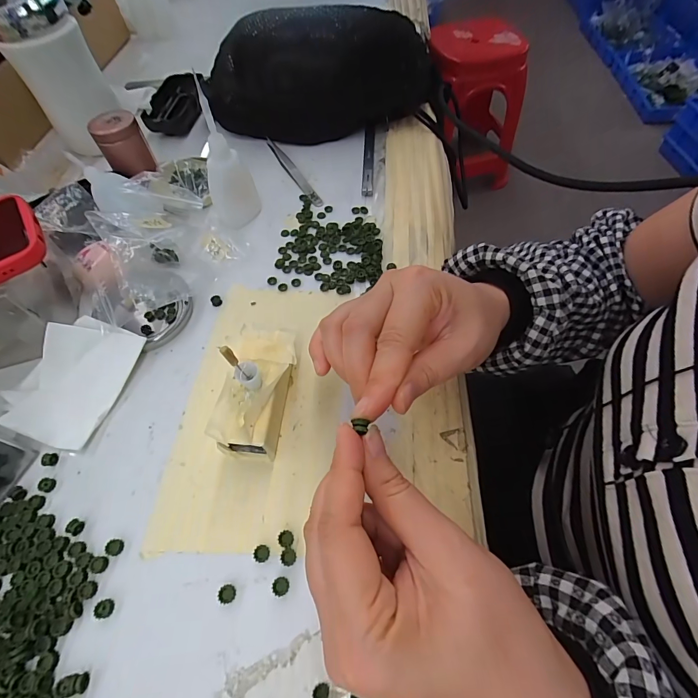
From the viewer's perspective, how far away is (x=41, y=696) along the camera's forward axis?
0.614ft

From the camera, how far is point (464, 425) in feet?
0.836

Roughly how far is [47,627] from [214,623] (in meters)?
0.089

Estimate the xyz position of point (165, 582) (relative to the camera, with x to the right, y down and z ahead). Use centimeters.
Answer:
(-10.5, 13.3, 21.5)

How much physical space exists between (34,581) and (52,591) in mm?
13

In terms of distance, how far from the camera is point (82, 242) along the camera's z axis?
12.91 inches

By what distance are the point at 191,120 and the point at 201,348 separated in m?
0.307

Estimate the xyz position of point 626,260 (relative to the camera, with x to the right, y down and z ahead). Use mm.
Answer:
(231, -75, 316)

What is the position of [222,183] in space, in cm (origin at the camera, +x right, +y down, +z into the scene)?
(-11.2, -14.6, 31.8)

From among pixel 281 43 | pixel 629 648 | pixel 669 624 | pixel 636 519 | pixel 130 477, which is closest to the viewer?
pixel 629 648

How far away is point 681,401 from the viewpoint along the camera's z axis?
0.201m

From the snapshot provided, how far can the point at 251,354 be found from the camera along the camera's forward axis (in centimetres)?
24.8

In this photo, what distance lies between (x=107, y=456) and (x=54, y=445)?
0.036 metres

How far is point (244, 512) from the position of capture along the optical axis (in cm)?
23.1

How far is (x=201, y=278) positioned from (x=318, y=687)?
0.284 meters

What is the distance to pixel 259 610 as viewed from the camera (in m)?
0.208

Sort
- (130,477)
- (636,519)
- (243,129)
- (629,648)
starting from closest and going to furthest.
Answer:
(629,648), (636,519), (130,477), (243,129)

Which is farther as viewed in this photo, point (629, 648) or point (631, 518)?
point (631, 518)

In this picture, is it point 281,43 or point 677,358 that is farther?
point 281,43

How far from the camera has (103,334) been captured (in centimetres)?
27.5

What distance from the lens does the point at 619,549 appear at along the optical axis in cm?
21.1

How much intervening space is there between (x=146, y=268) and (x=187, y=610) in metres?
0.256

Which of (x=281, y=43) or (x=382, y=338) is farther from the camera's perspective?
(x=281, y=43)
